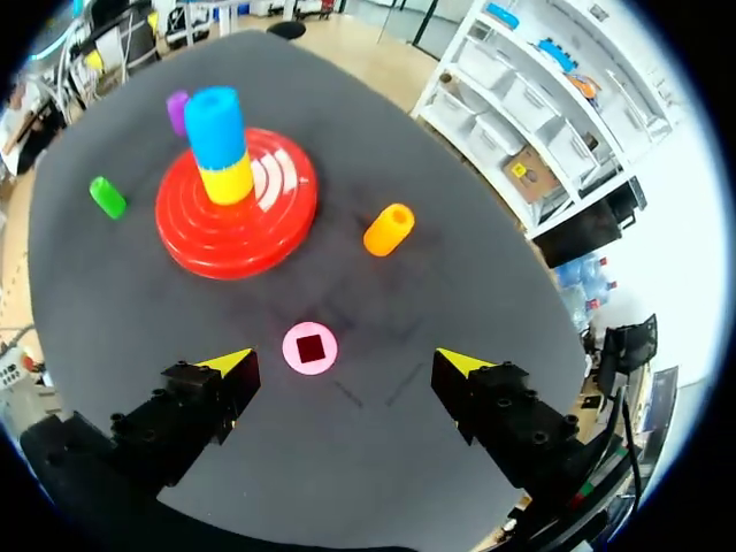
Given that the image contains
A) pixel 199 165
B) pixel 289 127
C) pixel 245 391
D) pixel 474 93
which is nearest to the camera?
pixel 245 391

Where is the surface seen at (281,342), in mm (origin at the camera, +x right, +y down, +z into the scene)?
(-62, 62, 192)

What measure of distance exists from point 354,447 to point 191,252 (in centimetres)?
22.3

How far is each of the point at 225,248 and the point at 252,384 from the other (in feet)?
0.410

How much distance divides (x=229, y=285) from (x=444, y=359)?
0.182 m

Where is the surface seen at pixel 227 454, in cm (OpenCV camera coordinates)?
(-11.3, 16.6, 14.6)

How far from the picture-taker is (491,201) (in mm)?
307

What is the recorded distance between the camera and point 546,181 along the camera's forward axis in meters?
1.042

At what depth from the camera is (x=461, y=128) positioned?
3.976 feet

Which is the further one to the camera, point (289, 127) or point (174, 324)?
point (289, 127)

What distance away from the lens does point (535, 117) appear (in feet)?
2.517

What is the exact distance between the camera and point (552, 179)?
1005 millimetres

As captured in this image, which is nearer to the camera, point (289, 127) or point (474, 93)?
point (289, 127)

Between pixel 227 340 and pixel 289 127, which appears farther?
pixel 289 127

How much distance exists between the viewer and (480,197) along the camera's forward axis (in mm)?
302

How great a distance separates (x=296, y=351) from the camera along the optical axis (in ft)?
0.469

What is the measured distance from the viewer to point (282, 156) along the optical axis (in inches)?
8.70

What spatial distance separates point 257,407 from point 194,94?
44.9 cm

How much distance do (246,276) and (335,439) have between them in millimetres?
165

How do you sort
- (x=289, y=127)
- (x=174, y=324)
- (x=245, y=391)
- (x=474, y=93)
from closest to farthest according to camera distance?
1. (x=245, y=391)
2. (x=174, y=324)
3. (x=289, y=127)
4. (x=474, y=93)

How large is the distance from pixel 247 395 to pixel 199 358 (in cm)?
12.1

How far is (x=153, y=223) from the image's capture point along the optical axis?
0.628 feet

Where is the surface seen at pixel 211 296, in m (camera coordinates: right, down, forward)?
(-0.127, 0.024, 0.188)
